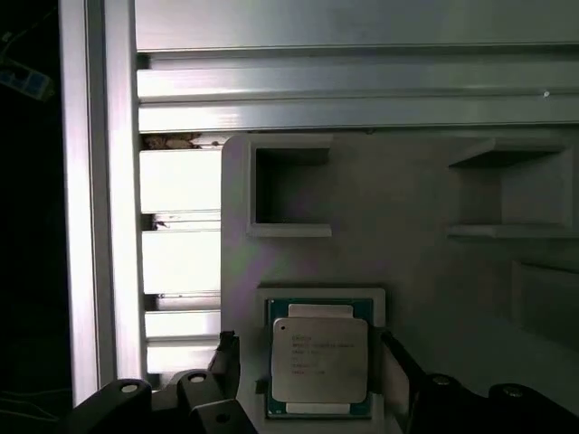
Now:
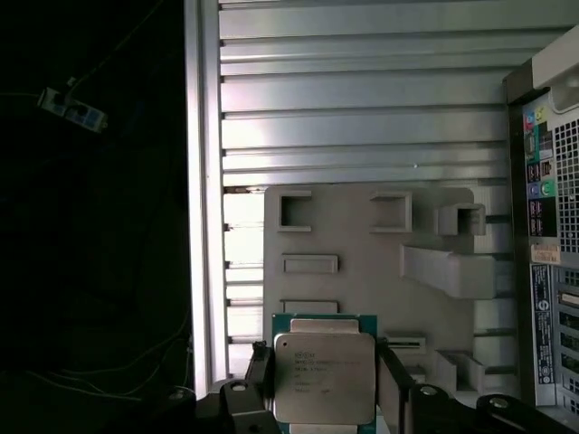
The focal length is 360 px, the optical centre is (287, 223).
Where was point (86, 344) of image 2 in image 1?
[32, 359]
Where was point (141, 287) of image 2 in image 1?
hidden
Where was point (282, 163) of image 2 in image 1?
[264, 85]
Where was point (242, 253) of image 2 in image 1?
[179, 278]
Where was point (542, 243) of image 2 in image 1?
out of view
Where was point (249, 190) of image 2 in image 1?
[193, 144]
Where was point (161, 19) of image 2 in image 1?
out of view
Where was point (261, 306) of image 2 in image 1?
hidden
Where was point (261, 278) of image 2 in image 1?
[218, 330]
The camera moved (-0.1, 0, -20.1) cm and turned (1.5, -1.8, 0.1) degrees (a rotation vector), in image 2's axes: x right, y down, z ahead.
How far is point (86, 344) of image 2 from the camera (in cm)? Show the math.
Same point in image 1: (32, 359)
Lens distortion: small
With the camera's turn undone = (32, 359) rotated by (-1.5, 1.8, -0.1) degrees = (46, 367)
Parallax in x = 46 - 86 = -40 px
Pixels from centre = 46 - 287 = -241 px
Depth = (focal length · move right - pixels from centre · move ahead) / parallax = (360 · (-0.1) - (-241) · (-20.1)) / (-40) = (-36 - 4844.1) / (-40) = -4880.1 / (-40) = 122.0 cm
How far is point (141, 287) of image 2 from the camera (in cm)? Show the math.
Same point in image 1: hidden, so can't triangulate
Estimated depth ≈ 120.3 cm
